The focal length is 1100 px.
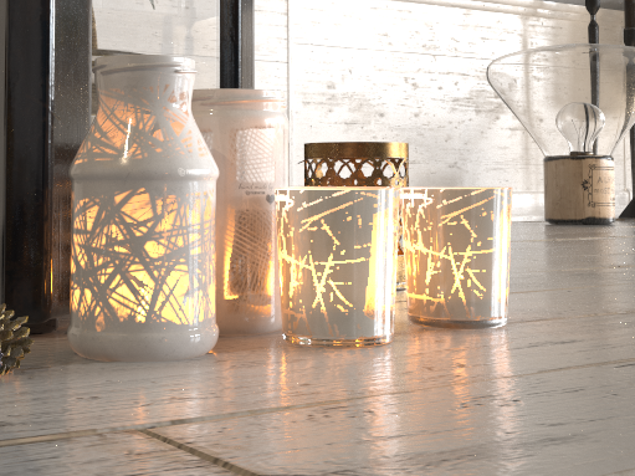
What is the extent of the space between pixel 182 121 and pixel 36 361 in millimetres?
163

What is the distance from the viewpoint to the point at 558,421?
494 mm

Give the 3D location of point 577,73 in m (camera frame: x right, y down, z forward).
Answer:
(0.59, -0.38, 2.53)

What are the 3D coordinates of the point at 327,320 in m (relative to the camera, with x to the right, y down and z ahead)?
(0.01, 0.05, 0.68)

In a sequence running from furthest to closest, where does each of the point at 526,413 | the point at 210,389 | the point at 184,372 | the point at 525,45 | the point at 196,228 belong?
the point at 525,45 → the point at 196,228 → the point at 184,372 → the point at 210,389 → the point at 526,413

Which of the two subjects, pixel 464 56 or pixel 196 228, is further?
pixel 464 56

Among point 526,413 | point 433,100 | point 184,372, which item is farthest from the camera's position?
point 433,100

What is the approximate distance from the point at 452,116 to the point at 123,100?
7.43ft

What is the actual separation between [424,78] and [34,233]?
2.15 metres

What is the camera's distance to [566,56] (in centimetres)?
254

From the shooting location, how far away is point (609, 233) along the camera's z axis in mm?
2289

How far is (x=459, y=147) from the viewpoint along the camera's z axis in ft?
9.38

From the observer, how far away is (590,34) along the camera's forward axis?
296cm

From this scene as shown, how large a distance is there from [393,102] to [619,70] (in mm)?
534

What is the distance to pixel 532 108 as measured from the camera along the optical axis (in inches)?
104

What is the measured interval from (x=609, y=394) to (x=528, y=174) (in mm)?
2505

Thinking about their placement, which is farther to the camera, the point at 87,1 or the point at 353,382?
the point at 87,1

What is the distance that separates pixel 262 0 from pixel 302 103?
0.26 metres

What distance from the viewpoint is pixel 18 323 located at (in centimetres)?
58

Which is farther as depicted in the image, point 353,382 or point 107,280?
point 107,280

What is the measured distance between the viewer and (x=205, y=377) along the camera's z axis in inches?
23.2

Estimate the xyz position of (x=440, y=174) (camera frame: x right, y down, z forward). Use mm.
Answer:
(311, -163, 2822)

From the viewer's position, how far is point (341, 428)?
474mm
